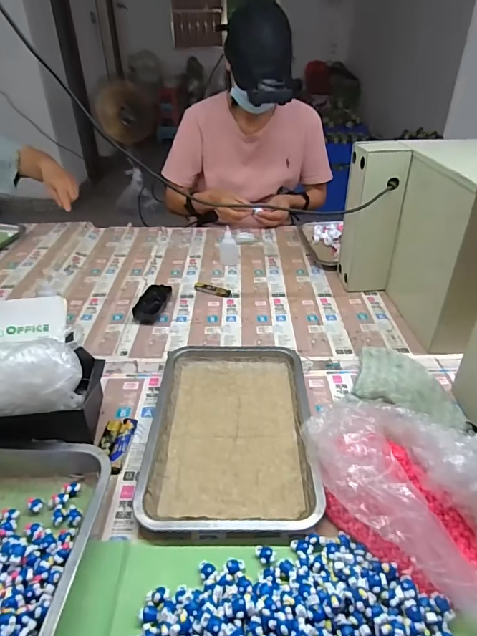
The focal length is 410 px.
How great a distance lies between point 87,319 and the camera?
0.809m

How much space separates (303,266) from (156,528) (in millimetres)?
686

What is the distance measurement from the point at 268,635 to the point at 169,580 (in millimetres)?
112

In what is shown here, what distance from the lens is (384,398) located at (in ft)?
1.879

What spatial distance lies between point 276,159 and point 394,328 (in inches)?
28.08

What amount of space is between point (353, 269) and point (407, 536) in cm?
55.5

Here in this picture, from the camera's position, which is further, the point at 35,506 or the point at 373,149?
the point at 373,149

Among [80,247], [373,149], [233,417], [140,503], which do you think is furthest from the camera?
[80,247]

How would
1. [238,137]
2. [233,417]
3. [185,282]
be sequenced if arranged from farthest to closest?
[238,137]
[185,282]
[233,417]

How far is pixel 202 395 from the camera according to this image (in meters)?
0.618

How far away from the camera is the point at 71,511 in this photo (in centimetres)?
45.6

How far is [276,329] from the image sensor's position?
765 millimetres

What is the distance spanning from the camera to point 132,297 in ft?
2.851

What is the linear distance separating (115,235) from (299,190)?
1.957ft

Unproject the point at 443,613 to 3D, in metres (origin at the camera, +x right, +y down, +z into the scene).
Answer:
(0.181, 0.261, 0.364)

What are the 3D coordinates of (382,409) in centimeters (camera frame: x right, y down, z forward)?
(18.5, 11.7, 52.9)

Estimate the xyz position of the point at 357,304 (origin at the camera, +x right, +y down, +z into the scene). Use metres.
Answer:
(0.239, -0.027, 0.829)

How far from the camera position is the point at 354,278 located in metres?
0.851

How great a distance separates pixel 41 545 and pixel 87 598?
0.074 metres

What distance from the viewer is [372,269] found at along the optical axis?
835 mm

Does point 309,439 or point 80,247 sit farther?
point 80,247

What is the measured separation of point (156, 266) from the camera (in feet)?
3.267

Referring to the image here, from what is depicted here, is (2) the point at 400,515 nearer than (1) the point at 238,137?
Yes
